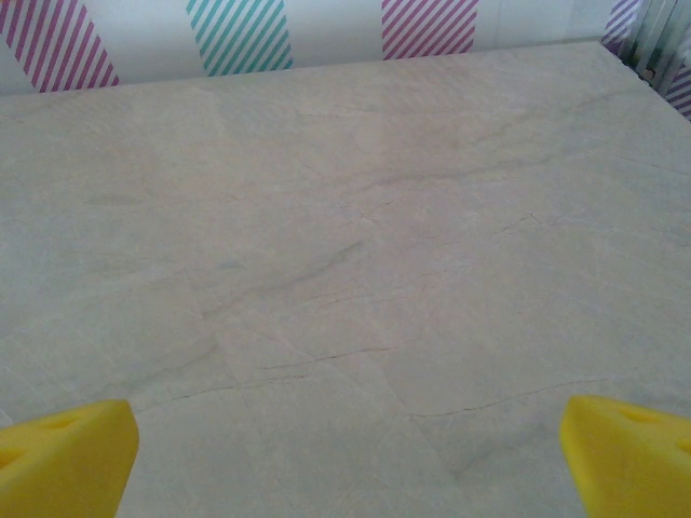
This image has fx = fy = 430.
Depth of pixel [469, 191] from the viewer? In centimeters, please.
26.9cm
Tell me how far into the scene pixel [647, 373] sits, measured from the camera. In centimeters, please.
18.0cm
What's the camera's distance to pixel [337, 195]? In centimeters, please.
27.6cm
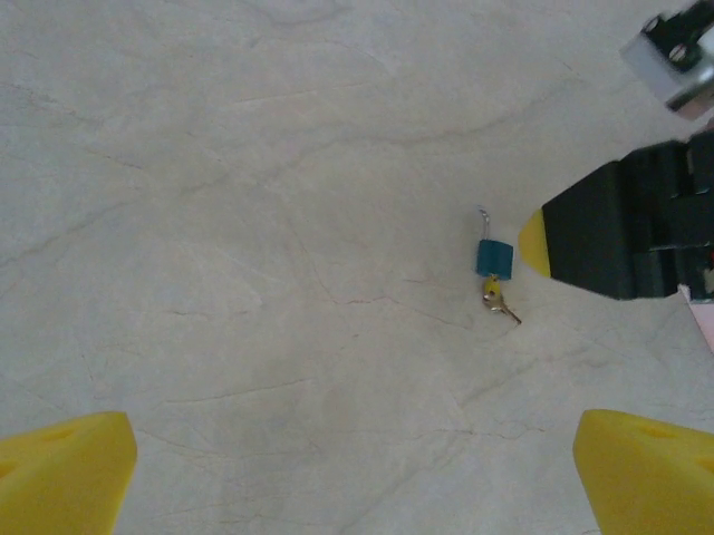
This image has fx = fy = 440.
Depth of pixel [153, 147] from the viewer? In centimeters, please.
29.5cm
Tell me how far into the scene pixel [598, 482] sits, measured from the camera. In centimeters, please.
8.6cm
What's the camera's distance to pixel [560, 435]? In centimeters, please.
29.2cm
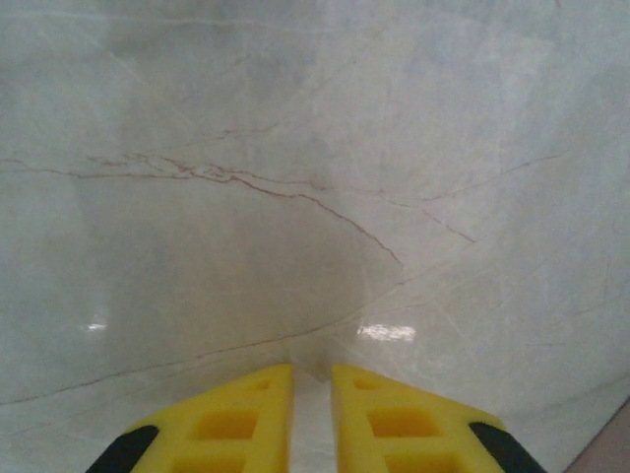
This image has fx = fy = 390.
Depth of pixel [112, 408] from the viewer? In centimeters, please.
8.6cm
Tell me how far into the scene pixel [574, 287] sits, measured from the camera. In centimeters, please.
10.0cm
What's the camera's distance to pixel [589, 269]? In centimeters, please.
9.8cm
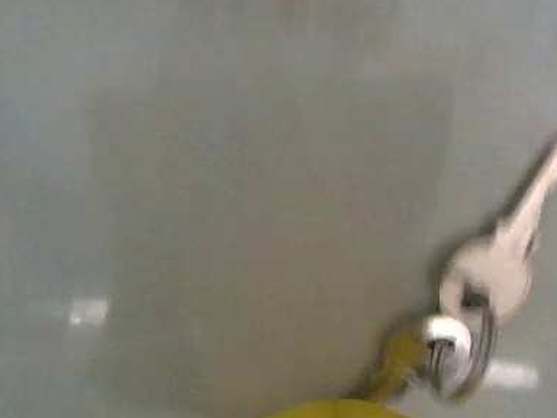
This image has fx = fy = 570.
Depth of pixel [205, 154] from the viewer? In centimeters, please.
7.5cm
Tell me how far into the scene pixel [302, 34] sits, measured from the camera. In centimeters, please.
6.9cm
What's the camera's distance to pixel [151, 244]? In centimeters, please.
8.1cm
